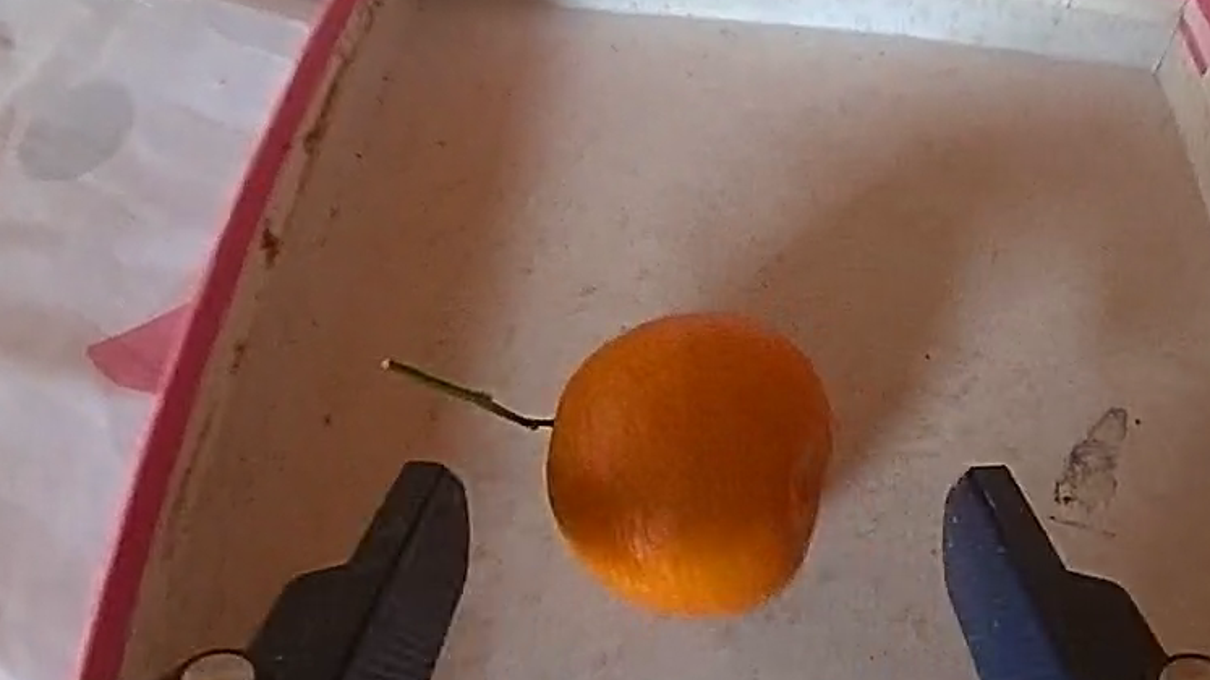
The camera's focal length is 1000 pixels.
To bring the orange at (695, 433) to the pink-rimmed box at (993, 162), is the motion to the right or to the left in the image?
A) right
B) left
A

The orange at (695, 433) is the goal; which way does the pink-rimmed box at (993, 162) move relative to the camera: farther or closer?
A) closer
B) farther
A

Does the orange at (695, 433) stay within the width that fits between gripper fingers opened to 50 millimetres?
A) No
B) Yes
B

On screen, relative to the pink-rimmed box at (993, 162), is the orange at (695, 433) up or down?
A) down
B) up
A

